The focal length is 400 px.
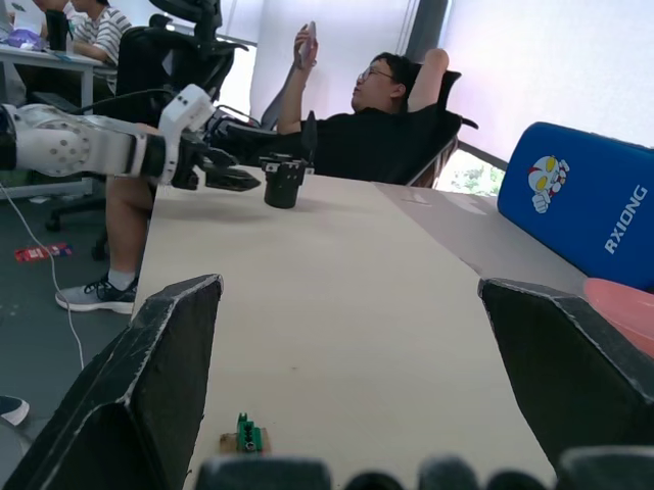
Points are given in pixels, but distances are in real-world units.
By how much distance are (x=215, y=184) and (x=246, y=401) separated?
0.340 metres

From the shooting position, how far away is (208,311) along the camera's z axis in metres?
0.095

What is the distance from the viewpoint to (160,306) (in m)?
0.075

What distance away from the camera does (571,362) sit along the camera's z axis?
2.76 inches

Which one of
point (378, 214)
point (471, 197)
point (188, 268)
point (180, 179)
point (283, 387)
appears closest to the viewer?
point (283, 387)

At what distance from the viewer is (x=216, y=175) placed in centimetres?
51.7

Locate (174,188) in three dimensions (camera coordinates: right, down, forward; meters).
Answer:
(-0.223, -0.080, 0.545)

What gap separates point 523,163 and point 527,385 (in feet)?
2.433

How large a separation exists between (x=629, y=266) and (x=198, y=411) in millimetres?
610

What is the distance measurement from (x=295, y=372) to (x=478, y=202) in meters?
0.651

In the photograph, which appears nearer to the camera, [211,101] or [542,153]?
[211,101]

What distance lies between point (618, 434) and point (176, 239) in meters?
0.424

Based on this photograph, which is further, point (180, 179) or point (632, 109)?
point (632, 109)

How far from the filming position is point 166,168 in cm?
47.7

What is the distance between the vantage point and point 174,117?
1.550 ft

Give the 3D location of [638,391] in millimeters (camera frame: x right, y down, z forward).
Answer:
(44, 21, 59)

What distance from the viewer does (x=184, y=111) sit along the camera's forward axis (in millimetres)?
476

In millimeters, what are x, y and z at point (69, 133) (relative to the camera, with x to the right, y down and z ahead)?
(-274, -117, 401)

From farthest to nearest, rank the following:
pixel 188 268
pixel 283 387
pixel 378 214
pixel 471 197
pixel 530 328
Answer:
pixel 471 197 > pixel 378 214 > pixel 188 268 > pixel 283 387 > pixel 530 328

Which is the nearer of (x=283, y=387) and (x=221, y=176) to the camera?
(x=283, y=387)

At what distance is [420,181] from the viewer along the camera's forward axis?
4.229ft

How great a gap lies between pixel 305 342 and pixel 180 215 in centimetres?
24.9

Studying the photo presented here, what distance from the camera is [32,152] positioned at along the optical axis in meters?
0.381
